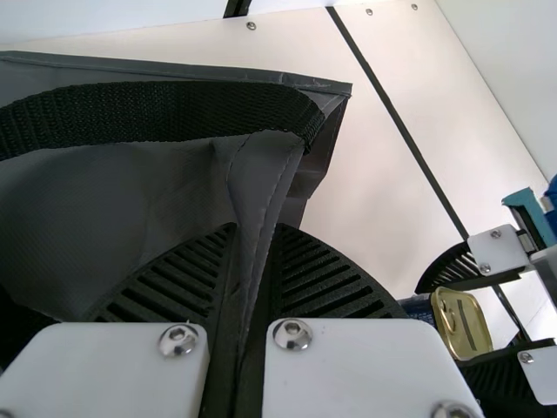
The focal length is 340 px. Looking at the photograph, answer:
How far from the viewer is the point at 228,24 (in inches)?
18.49

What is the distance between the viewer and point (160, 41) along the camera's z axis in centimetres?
41.8

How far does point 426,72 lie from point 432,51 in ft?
0.211

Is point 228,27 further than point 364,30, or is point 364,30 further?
point 364,30

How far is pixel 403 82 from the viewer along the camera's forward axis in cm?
58.6

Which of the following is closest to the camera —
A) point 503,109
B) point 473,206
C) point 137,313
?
point 137,313

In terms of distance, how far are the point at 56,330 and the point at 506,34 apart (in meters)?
0.821

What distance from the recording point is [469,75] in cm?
68.0

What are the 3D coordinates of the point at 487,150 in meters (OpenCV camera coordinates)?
(0.388, -0.100, 0.624)

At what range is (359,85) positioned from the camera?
540 mm

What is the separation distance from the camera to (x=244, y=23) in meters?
0.483

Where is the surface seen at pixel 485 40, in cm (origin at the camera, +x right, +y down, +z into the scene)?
(41.3, -32.6, 67.0)

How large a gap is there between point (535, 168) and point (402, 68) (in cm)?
34.6

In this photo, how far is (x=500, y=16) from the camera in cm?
63.7

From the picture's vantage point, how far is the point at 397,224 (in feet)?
1.579

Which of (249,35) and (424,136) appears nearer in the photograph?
(249,35)

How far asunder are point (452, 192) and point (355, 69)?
256 millimetres

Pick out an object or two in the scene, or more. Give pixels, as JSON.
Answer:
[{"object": "bag", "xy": [174, 184]}]
